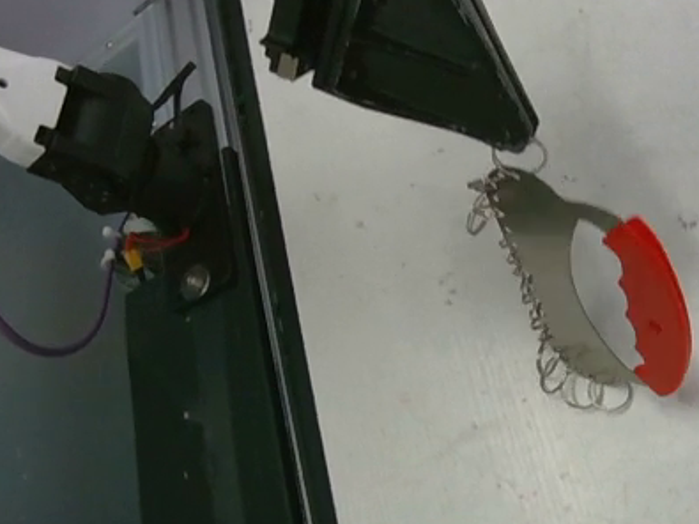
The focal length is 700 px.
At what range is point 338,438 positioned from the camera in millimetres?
450

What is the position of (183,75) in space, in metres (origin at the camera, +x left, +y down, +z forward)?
(0.149, -0.169, 0.649)

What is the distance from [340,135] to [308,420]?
210 mm

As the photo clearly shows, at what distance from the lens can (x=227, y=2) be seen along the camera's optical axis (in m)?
0.660

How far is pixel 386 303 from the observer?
45.8 centimetres

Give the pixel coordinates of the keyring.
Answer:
[650,303]

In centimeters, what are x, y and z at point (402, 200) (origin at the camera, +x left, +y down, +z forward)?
(-3.7, -4.2, 47.6)

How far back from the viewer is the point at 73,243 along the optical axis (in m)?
0.676

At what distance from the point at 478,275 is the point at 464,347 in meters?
0.046

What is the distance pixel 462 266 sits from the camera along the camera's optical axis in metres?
0.434

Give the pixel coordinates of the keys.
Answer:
(537, 292)

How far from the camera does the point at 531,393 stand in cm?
38.5

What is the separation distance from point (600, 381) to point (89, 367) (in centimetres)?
42.7

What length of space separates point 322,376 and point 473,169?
17.0cm

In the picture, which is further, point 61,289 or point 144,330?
point 61,289

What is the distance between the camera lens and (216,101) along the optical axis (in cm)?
61.7

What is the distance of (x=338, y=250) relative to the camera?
1.623 ft

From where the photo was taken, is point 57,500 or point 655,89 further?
point 57,500

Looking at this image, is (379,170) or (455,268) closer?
(455,268)
